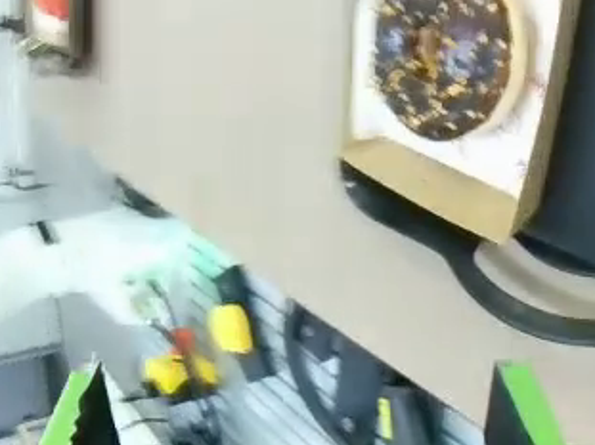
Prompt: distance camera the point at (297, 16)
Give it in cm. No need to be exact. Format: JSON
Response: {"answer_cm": 47}

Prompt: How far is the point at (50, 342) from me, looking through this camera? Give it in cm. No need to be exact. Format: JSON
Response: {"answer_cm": 460}

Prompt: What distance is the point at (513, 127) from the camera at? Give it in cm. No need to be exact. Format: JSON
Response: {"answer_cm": 30}

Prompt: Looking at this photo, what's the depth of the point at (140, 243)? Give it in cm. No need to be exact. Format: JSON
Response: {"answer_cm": 101}

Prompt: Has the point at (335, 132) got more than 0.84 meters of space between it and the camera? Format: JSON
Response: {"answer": false}

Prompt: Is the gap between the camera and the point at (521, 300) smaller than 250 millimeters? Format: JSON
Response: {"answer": false}

